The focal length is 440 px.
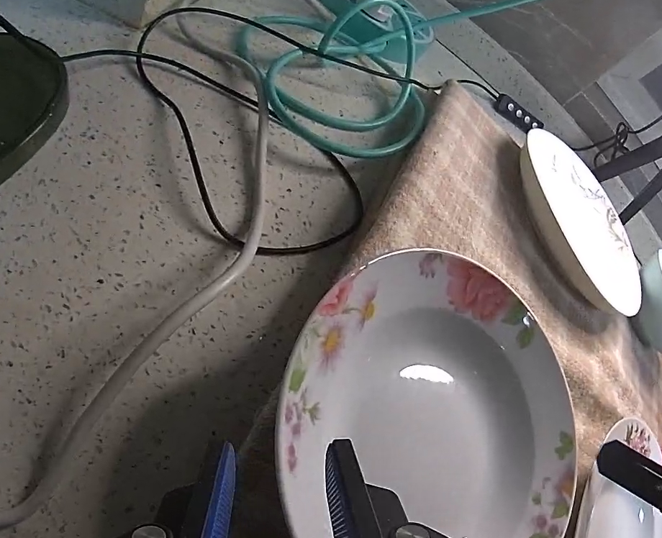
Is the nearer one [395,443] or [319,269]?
[395,443]

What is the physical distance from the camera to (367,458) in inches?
6.90

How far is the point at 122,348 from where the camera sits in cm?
17.6

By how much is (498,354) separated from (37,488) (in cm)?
22.9

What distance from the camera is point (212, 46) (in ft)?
0.922

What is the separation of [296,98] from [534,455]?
27.4 centimetres

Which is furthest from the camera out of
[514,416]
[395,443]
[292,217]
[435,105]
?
[435,105]

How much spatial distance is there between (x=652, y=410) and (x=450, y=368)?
0.304 metres

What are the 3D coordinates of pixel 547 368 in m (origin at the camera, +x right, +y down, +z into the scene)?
(0.123, 0.051, 0.222)

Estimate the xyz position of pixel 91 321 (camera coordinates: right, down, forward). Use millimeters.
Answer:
(-106, 21, 174)

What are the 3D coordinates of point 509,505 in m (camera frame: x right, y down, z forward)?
(0.097, 0.119, 0.194)

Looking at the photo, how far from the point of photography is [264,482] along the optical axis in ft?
0.503

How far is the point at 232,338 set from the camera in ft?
0.667

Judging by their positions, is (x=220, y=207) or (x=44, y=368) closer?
(x=44, y=368)

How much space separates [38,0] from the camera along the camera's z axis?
0.235m

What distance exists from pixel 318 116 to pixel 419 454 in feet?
0.732

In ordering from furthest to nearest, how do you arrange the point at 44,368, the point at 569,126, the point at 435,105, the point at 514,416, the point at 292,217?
1. the point at 569,126
2. the point at 435,105
3. the point at 292,217
4. the point at 514,416
5. the point at 44,368

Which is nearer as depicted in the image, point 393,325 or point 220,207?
point 393,325

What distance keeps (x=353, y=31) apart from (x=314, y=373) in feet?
1.086

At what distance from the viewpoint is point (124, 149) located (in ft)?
0.716

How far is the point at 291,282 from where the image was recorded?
23.2cm

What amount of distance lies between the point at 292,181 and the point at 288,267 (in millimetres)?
59

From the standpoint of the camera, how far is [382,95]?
13.89 inches
